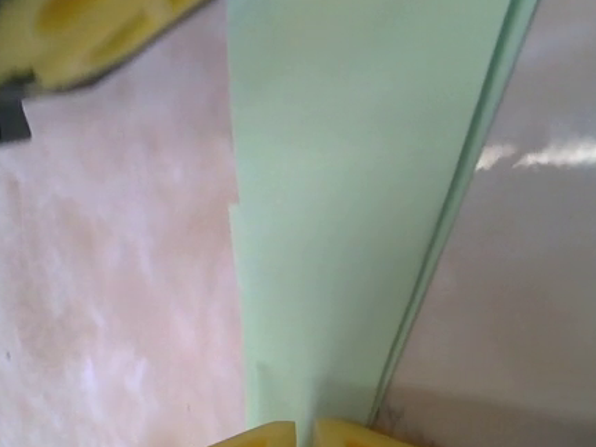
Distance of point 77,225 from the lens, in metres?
0.148
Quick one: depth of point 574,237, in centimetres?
6.3
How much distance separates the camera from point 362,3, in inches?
3.1
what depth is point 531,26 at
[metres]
0.063
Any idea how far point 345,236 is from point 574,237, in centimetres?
3.4
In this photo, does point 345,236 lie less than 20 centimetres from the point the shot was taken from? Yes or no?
Yes.
